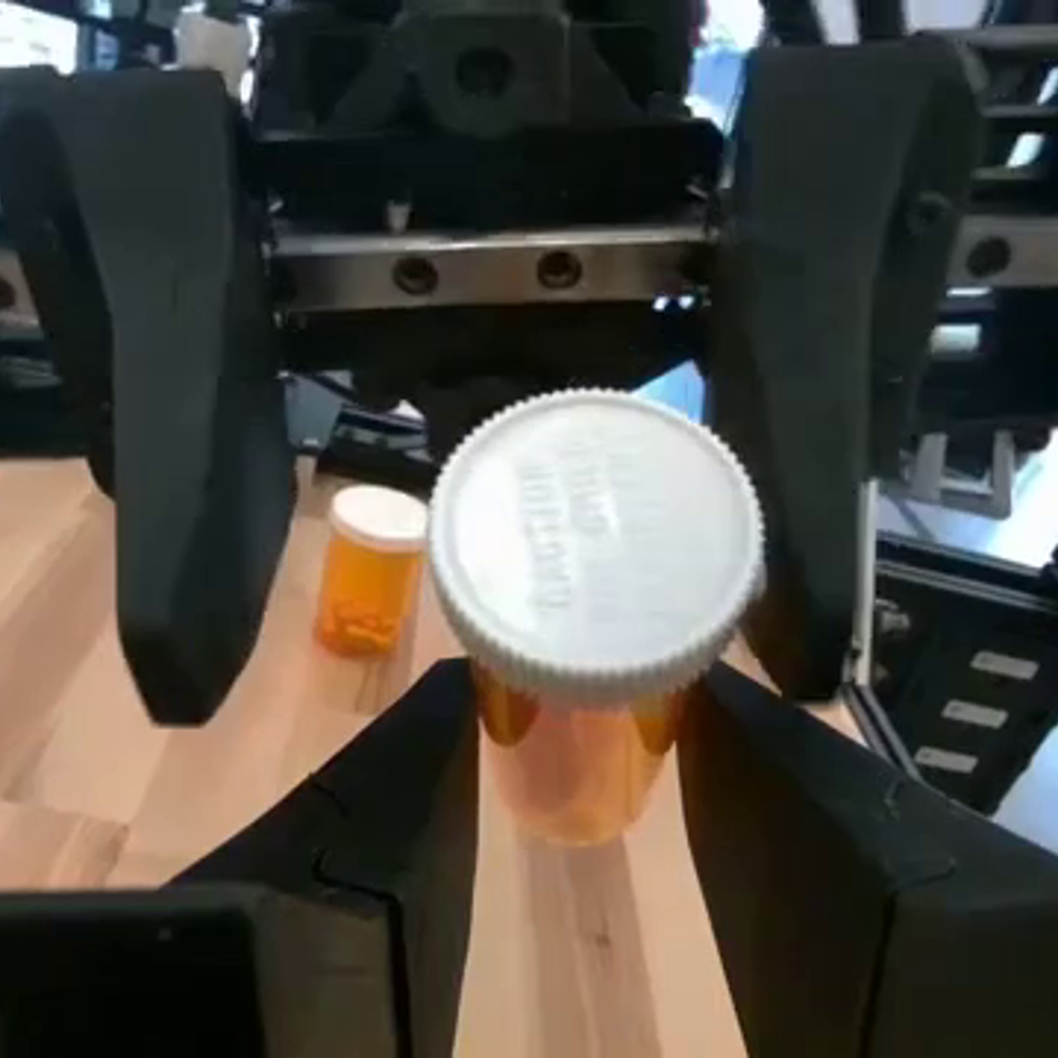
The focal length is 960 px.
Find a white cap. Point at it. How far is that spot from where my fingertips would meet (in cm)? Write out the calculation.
Where the fingertips would meet: at (574, 704), depth: about 11.0 cm
White cap: at (598, 515), depth: about 7.1 cm
Forward = object depth - fingertip depth = 7.1 - 11.0 = -3.9 cm
Right of the fingertips: about -0.2 cm
Down from the fingertips: about -2.1 cm
Total distance = sqrt(forward^2 + right^2 + down^2) = sqrt((-3.9)^2 + (-0.2)^2 + (-2.1)^2) = 4.4 cm
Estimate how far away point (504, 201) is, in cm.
13.5
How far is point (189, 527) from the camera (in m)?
0.078
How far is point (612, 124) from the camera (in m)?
0.130
